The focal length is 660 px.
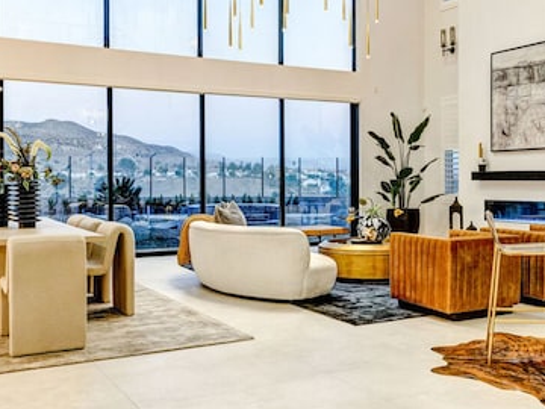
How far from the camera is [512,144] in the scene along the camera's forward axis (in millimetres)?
9132

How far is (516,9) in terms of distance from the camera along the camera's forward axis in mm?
9065

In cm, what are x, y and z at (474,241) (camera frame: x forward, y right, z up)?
(513, 159, -29)

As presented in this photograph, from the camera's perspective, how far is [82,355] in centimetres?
436

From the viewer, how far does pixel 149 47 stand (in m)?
9.71

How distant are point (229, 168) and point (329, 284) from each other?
4.55 meters

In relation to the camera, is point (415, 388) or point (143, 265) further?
point (143, 265)

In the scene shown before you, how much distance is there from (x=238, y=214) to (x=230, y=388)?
403 cm

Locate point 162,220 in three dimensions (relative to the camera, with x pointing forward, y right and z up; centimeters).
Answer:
(994, -161, -23)

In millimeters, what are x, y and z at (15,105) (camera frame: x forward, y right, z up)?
(8993, -3396, 1320)

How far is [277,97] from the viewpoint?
34.7ft

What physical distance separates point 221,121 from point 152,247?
7.12 feet

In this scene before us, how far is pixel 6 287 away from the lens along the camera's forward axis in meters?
4.48

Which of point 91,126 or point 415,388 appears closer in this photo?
point 415,388

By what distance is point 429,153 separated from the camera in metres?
11.4

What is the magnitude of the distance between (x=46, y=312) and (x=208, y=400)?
1499 millimetres

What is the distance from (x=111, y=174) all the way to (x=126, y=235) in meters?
4.06

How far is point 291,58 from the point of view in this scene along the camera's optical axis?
1072 cm

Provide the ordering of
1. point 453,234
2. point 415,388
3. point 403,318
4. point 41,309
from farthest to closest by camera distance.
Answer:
point 453,234
point 403,318
point 41,309
point 415,388

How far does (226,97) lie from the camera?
33.7 feet

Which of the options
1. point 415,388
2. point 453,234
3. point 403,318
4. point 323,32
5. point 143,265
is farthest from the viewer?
point 323,32

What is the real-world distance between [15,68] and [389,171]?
606 centimetres

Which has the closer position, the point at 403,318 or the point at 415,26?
the point at 403,318
